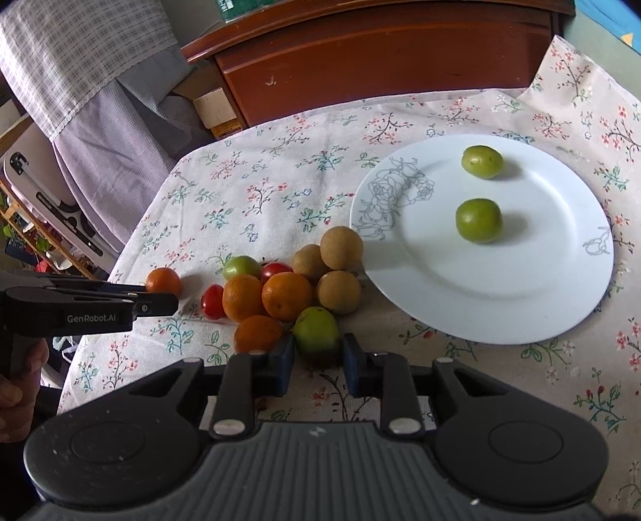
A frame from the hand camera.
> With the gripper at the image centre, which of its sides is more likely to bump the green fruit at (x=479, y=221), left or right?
Right.
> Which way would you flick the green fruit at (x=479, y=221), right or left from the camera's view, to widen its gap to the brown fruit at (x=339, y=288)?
Right.
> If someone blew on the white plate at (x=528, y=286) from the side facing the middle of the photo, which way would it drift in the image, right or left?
Right.
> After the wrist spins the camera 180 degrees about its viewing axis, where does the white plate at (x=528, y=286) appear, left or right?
Left.
